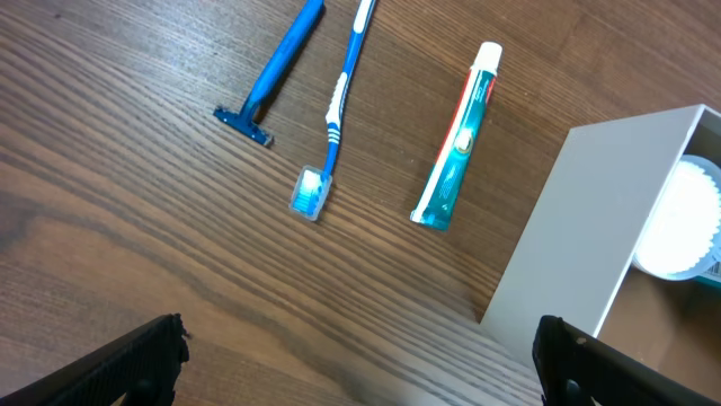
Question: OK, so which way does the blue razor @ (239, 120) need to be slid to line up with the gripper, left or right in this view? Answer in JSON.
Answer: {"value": "right"}

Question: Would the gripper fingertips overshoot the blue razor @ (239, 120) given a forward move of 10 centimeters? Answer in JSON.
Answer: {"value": false}

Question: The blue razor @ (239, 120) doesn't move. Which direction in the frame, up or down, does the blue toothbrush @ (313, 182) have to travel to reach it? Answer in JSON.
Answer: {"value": "up"}

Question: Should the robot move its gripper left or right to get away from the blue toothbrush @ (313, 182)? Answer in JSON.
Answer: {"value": "right"}

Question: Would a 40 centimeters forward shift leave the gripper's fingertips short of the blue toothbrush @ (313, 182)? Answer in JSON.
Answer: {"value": false}

